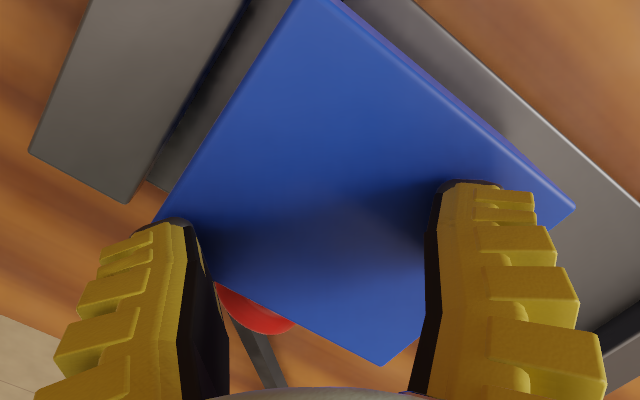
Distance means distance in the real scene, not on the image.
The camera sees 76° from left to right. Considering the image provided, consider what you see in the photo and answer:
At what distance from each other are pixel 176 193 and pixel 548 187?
4.21 inches

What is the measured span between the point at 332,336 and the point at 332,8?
10.7cm

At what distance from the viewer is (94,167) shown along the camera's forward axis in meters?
0.155

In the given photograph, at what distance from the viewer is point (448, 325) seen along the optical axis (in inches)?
2.80

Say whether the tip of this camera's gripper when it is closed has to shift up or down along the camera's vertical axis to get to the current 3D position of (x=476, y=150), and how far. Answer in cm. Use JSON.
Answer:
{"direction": "up", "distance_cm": 3.1}

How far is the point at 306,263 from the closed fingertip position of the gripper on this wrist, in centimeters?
1.5

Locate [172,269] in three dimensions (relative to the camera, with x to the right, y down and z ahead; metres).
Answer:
(-0.035, 0.016, 0.097)

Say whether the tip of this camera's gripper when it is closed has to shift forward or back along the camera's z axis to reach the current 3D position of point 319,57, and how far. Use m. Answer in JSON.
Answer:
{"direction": "back", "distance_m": 0.017}

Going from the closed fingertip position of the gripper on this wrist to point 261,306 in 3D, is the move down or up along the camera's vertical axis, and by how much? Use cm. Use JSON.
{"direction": "down", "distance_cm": 2.0}

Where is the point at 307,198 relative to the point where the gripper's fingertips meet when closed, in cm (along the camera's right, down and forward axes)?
(-0.3, -1.8, 0.2)

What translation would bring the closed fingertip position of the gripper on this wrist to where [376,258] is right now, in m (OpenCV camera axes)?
(0.018, 0.001, 0.013)

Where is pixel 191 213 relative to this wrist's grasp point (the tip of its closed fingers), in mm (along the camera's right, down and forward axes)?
(-38, -14, 5)

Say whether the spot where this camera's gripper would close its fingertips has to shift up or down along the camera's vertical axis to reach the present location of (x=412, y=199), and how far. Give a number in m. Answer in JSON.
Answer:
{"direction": "up", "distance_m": 0.018}

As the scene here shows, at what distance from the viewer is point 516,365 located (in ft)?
0.201

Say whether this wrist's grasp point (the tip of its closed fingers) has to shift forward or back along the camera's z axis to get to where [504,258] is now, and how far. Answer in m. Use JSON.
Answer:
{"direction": "back", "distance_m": 0.035}

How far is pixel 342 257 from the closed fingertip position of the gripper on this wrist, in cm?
1.5

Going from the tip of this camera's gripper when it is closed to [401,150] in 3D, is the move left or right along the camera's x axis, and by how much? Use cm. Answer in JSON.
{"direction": "right", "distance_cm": 2.3}

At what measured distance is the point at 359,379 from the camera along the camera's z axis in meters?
0.263

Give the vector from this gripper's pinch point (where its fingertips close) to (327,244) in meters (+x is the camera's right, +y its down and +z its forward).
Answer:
(0.003, -0.004, 0.011)

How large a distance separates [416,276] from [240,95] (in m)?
0.079
